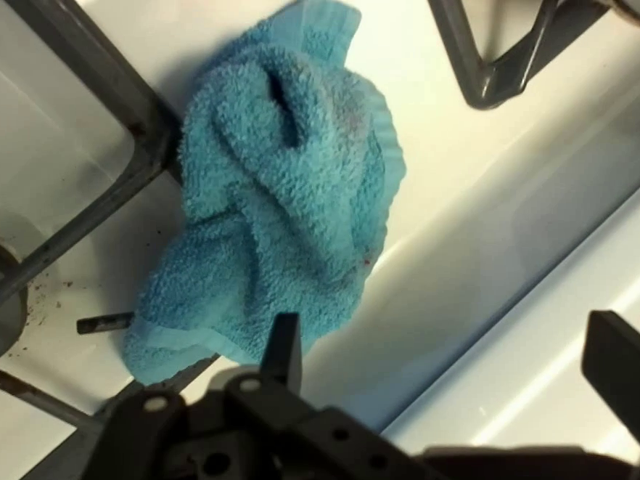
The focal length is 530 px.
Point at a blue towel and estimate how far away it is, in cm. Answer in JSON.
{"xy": [293, 162], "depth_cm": 20.7}
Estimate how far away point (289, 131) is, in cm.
21.1
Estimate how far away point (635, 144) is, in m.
0.35
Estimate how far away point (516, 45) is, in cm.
30.8
